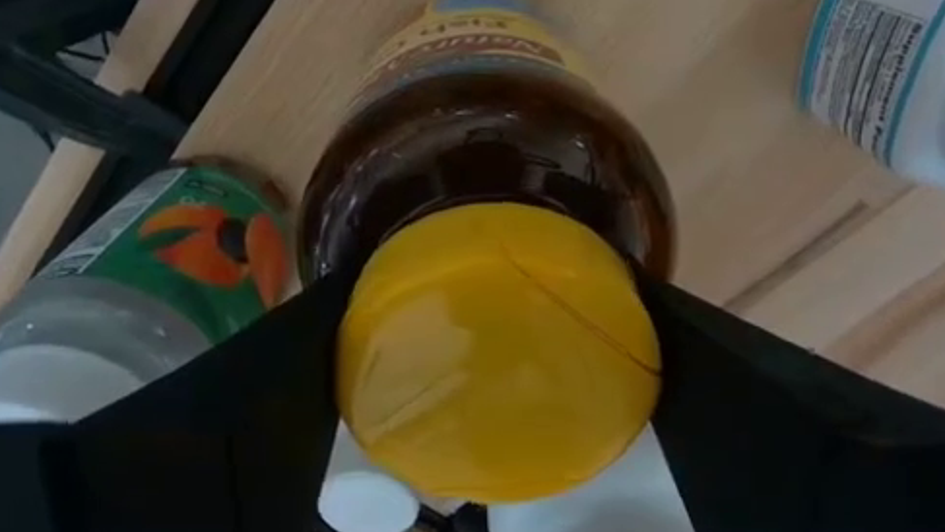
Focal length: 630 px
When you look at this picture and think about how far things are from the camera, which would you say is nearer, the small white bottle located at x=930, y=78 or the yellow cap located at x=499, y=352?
the yellow cap
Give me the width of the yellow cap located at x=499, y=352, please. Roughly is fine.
44 millimeters
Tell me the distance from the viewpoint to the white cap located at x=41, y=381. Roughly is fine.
136 millimeters
